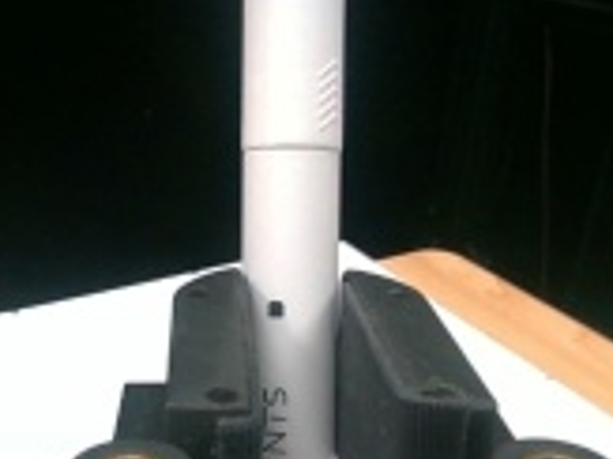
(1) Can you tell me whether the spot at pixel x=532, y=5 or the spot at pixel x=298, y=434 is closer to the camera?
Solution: The spot at pixel x=298, y=434.
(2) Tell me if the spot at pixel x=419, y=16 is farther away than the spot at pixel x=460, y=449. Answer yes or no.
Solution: Yes.
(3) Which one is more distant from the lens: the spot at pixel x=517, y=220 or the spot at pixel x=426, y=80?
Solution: The spot at pixel x=517, y=220.
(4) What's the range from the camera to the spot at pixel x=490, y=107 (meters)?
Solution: 1.35 m.
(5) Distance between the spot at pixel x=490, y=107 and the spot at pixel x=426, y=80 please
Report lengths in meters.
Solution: 0.15 m.
